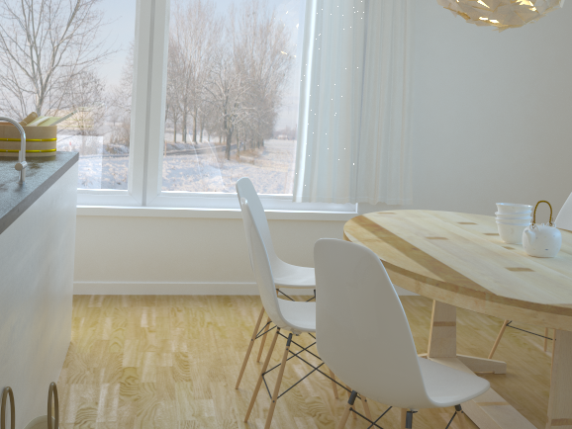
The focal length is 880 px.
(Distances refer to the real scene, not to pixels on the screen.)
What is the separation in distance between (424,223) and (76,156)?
170 cm

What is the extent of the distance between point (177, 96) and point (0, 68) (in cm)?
107

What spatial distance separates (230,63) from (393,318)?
11.7 ft

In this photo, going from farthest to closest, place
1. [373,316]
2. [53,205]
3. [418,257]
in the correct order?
[53,205], [418,257], [373,316]

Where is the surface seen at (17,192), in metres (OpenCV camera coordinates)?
(-0.80, -0.07, 2.69)

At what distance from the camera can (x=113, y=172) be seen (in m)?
5.58

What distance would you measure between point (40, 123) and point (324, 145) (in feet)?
6.31

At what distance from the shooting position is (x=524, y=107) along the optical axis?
5828 millimetres

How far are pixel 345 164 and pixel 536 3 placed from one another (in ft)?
8.25

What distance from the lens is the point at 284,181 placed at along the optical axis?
575 centimetres

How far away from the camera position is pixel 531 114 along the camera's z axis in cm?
584

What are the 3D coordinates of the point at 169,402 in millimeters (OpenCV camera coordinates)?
(-471, 765, 3729)

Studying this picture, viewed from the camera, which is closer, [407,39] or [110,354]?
[110,354]

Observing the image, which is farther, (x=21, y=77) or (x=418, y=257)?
(x=21, y=77)

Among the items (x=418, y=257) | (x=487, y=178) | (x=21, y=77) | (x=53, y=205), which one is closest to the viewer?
(x=418, y=257)

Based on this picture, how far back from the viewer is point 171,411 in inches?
143

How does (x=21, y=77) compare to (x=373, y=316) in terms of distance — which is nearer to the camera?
(x=373, y=316)

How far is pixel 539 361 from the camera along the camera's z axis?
448cm

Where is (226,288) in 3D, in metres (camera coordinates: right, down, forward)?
(-0.38, 0.46, 5.68)

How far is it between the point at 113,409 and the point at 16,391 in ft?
3.41

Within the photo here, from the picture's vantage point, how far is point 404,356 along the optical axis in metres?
2.32

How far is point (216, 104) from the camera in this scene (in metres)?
5.61
